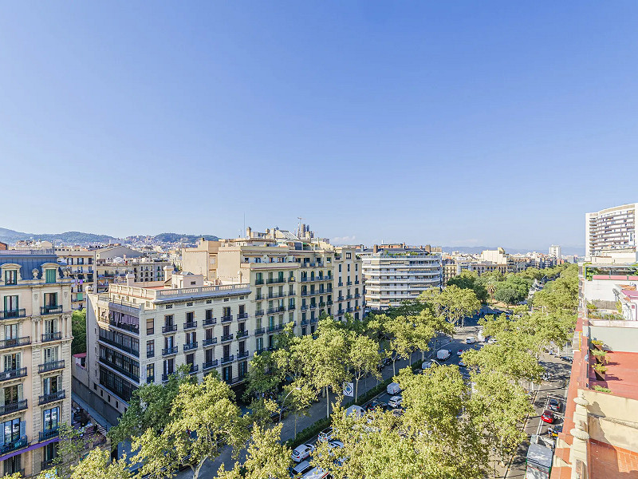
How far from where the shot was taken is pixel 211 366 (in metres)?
44.0

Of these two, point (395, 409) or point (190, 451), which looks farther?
point (395, 409)

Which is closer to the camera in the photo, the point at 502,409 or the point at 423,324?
the point at 502,409

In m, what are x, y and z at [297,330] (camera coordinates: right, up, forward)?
(-3.63, -15.69, 56.88)

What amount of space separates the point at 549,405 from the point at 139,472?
153 ft

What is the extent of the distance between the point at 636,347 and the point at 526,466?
54.2 ft

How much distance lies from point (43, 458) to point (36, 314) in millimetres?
13323

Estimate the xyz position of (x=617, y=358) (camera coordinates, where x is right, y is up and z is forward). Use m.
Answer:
(28.59, -11.41, 31.69)

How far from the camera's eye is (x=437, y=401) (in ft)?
80.1

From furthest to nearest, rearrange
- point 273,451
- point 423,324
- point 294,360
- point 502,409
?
point 423,324, point 294,360, point 502,409, point 273,451

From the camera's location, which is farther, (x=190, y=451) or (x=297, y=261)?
(x=297, y=261)

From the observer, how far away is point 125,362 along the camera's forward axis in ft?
135

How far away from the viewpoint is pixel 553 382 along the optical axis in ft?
166

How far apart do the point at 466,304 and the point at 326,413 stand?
5017 centimetres

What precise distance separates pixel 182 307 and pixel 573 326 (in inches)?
2320

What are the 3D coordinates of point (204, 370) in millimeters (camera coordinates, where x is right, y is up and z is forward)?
(-14943, -17130, 43219)

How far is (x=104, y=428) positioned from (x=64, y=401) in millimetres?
9844

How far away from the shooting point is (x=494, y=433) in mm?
26469

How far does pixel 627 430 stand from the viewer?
15508 millimetres

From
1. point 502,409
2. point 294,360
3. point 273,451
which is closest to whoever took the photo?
point 273,451

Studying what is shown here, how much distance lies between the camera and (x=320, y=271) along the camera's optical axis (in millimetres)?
62406

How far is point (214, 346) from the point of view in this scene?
147ft

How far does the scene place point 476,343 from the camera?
243 feet
